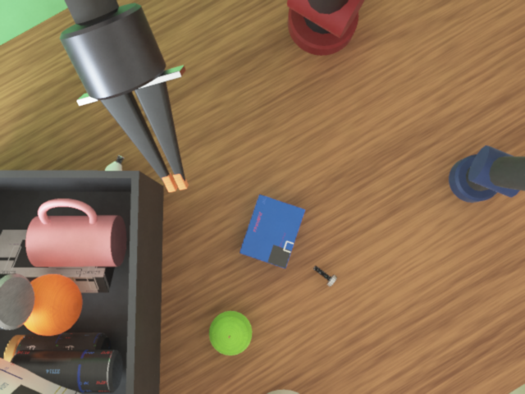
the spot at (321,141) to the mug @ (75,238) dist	15.3 in.
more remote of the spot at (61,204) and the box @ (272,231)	The box @ (272,231).
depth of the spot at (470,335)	31.9 in.
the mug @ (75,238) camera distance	27.3 in.
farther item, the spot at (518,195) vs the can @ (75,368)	The spot at (518,195).
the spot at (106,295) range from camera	32.0 in.
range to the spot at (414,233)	32.5 in.
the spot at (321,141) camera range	33.0 in.
